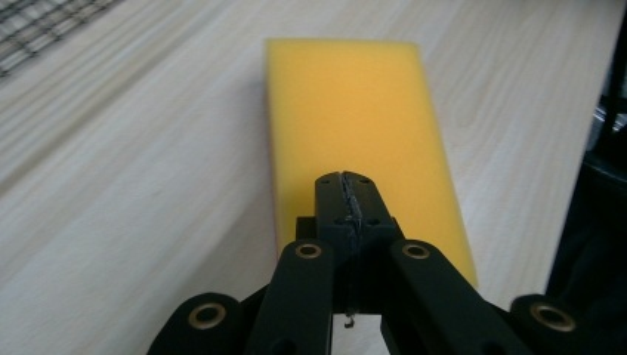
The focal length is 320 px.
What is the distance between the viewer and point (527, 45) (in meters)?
0.21

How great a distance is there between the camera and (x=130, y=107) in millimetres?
144

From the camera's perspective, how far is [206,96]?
153 millimetres

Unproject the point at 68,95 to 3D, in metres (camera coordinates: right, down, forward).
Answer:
(-0.108, -0.036, 0.140)

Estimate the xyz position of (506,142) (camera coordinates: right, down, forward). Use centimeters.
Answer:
(10.8, -2.0, 17.8)

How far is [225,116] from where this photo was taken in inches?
5.95

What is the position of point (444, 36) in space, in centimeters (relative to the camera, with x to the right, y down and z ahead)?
(8.0, -8.7, 19.6)

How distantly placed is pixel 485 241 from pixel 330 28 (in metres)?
0.14

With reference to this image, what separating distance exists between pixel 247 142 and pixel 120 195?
0.187 ft

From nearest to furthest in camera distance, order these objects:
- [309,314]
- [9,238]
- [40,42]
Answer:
1. [309,314]
2. [9,238]
3. [40,42]

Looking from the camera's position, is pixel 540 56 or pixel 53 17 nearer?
pixel 53 17

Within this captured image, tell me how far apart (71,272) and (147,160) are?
0.05 meters

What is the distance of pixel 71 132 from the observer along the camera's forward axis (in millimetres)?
135

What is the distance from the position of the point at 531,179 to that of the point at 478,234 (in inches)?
1.94

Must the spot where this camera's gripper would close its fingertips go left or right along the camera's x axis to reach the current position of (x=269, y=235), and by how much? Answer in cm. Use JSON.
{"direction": "left", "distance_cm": 2.8}

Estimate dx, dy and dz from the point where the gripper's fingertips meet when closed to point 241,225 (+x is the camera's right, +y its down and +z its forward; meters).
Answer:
(-0.040, 0.013, 0.023)

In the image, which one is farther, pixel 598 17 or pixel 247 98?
pixel 598 17

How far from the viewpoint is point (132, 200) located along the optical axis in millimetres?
131

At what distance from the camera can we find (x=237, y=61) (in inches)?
6.37

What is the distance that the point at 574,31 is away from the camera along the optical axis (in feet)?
0.73

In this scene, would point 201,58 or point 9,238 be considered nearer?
point 9,238

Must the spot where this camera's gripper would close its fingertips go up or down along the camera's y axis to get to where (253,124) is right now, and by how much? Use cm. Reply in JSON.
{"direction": "up", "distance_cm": 3.2}

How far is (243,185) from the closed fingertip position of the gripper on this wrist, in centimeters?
5.0

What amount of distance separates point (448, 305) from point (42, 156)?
0.16 meters

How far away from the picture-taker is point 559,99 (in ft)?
0.65

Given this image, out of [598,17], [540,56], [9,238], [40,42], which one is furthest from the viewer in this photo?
[598,17]

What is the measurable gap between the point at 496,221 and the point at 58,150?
0.665 ft
